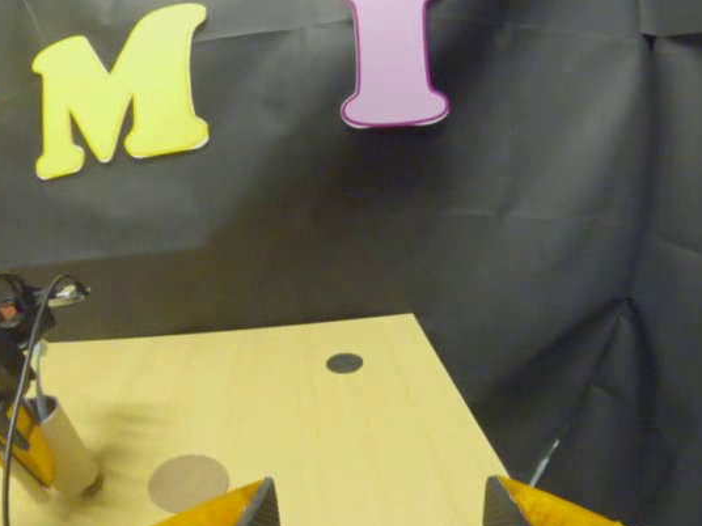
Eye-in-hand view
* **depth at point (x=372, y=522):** 322 millimetres
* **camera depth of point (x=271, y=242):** 673 millimetres
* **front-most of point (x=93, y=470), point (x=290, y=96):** Point (x=93, y=470)
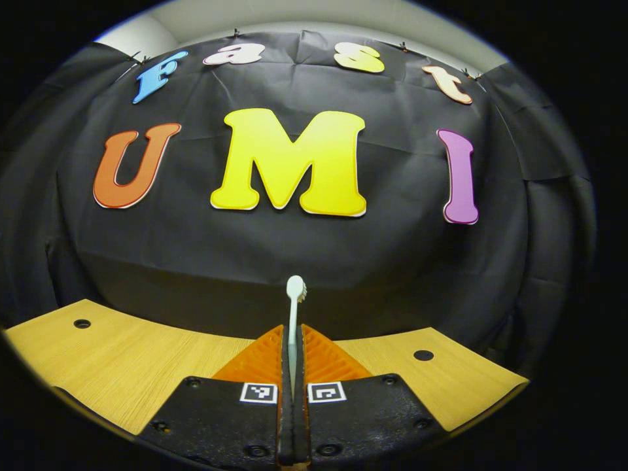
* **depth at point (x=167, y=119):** 389 millimetres
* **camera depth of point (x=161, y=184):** 380 millimetres
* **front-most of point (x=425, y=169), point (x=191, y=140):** Point (x=191, y=140)
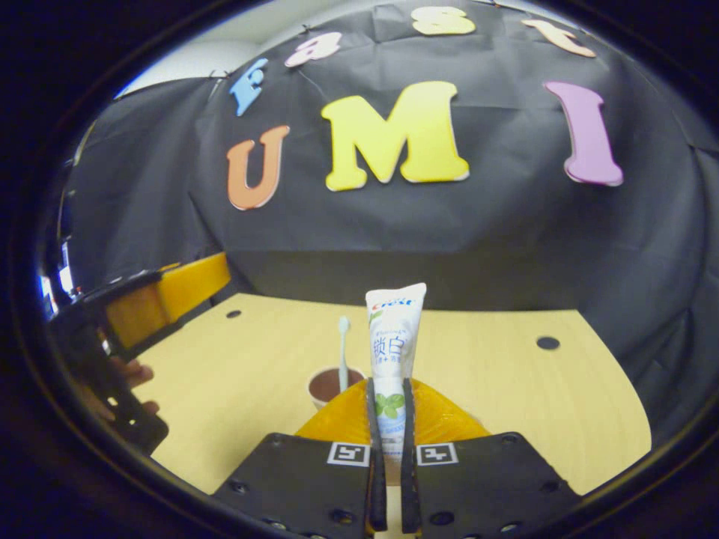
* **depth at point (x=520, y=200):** 399 millimetres
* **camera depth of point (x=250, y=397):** 331 millimetres
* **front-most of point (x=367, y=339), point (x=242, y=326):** Point (x=367, y=339)
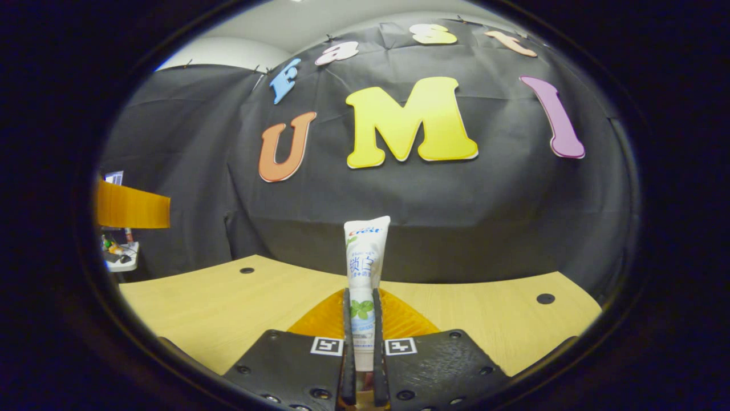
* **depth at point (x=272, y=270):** 484 millimetres
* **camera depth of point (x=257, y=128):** 691 millimetres
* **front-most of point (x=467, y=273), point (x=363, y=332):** Point (x=363, y=332)
